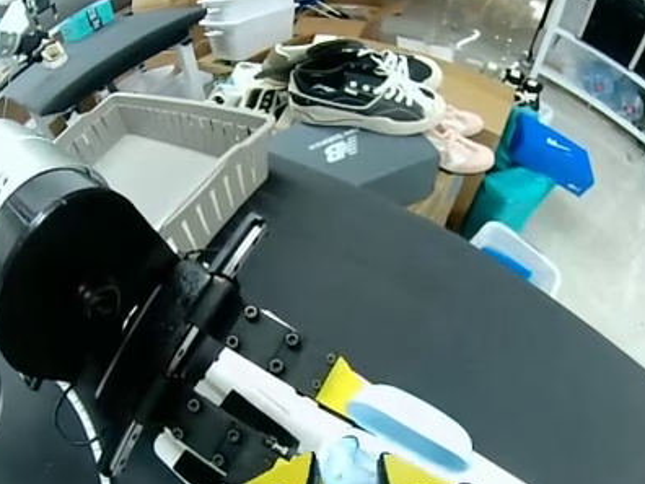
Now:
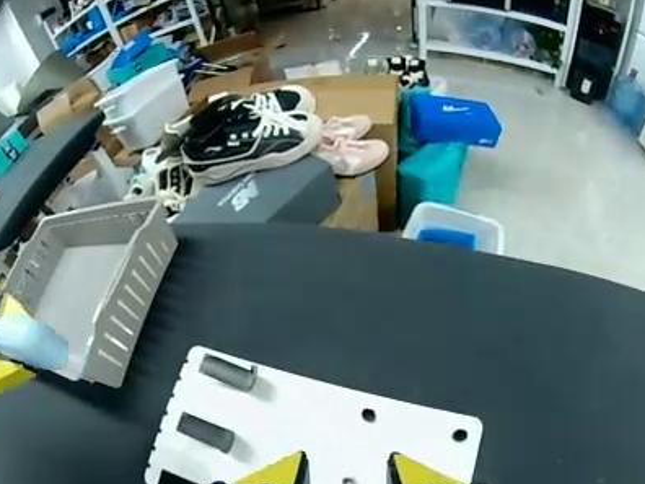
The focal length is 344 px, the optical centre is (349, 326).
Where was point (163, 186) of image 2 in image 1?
[251, 105]
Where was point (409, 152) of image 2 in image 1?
[499, 167]
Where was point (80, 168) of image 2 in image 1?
[159, 59]
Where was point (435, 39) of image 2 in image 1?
[549, 67]
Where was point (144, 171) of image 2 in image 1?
[232, 83]
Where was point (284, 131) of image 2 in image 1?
[407, 100]
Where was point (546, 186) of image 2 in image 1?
[606, 250]
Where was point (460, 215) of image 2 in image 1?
[525, 248]
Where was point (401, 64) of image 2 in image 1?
[518, 79]
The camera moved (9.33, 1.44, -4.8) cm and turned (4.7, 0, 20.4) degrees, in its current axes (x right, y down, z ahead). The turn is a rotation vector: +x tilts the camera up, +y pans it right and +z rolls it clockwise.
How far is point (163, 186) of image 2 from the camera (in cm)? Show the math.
Same point in image 1: (251, 105)
Lens distortion: too large to triangulate
Estimated depth ≈ 72.0 cm
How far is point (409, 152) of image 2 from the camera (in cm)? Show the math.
Same point in image 1: (499, 167)
Lens distortion: too large to triangulate
Estimated depth ≈ 114.2 cm
